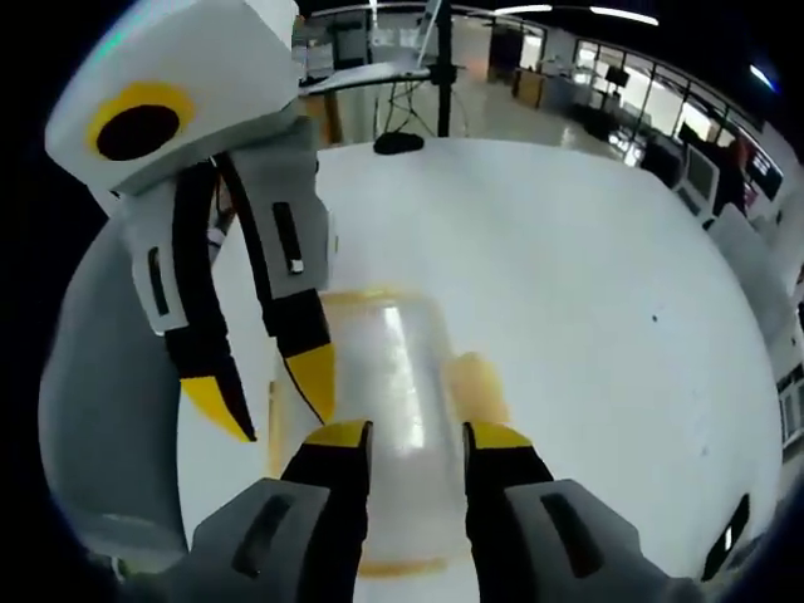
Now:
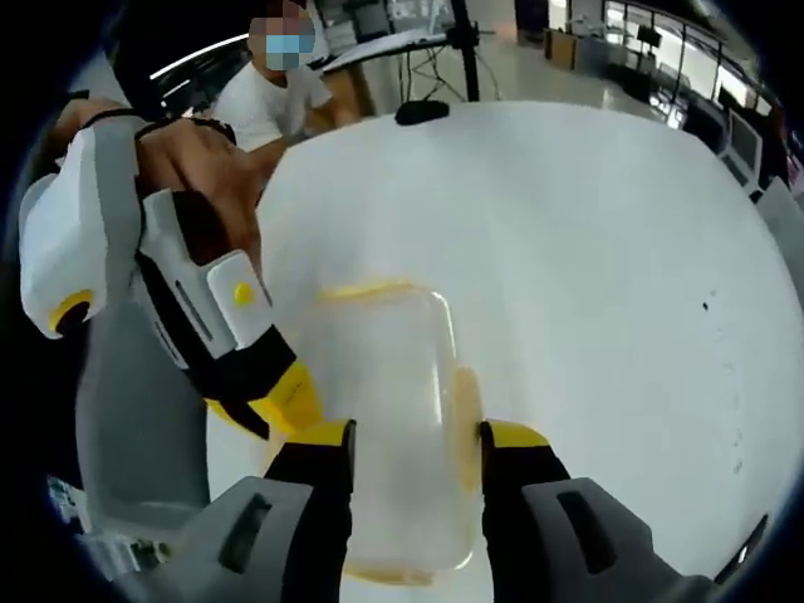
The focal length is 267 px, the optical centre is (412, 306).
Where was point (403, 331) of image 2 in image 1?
[394, 338]
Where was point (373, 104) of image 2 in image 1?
[341, 132]
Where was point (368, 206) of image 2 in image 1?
[354, 226]
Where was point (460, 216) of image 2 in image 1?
[440, 239]
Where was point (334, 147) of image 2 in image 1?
hidden
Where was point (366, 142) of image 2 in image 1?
[348, 166]
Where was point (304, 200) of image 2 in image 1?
hidden
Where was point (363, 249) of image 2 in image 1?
[351, 264]
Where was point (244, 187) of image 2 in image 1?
moved
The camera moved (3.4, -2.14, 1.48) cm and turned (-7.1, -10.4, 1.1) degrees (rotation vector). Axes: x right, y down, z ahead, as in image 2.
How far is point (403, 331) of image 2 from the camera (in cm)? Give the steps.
Same point in image 1: (394, 338)
Lens distortion: small
With the camera's turn undone = (394, 338) rotated by (7.1, 10.4, -1.1) degrees = (443, 305)
Parallax in x = 443 - 403 = 40 px
Pixels from centre = 443 - 412 = 31 px
Depth = (focal length × move right - pixels from centre × move ahead) / parallax = (267 × 3.4 - 31 × 1.48) / 40 = (907.8 - 45.88) / 40 = 861.92 / 40 = 21.5 cm
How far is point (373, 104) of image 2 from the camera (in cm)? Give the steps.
Same point in image 1: (341, 132)
Lens distortion: too large to triangulate
Depth by eye ≈ 159.2 cm
